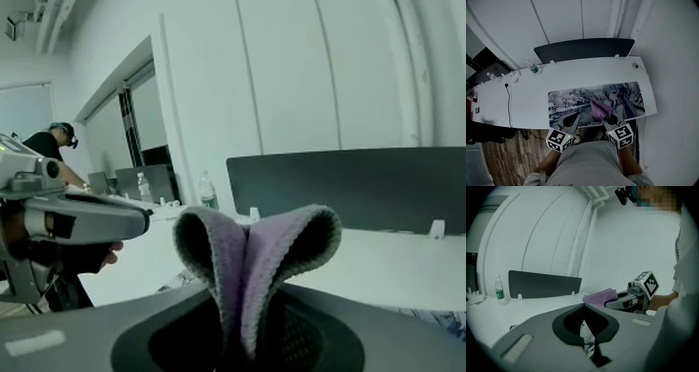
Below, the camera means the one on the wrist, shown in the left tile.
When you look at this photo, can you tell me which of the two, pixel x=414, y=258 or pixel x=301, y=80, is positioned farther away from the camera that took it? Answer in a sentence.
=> That's pixel x=301, y=80.
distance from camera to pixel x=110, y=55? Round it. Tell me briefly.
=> Roughly 125 centimeters from the viewpoint.
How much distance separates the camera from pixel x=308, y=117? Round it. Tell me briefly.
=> Somewhere near 62 centimeters.
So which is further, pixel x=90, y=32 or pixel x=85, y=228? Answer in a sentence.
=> Pixel x=90, y=32 is deeper.
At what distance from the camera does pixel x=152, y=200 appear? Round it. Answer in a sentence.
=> Pixel x=152, y=200 sits about 114 centimeters away.
